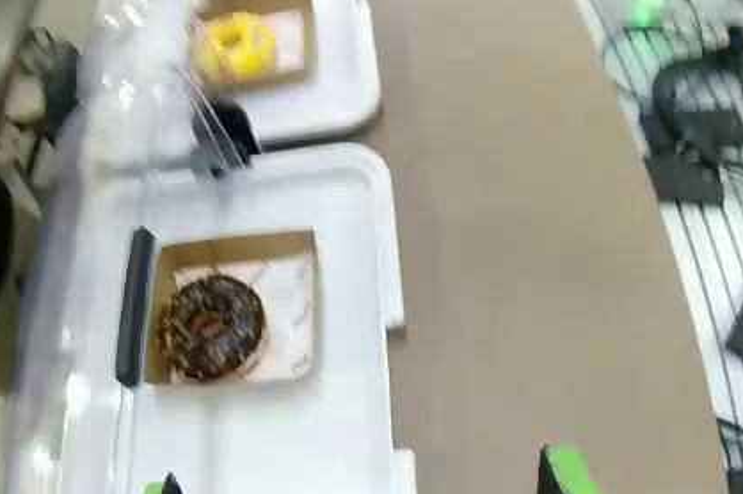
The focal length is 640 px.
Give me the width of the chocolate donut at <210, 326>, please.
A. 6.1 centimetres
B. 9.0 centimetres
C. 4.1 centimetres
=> B
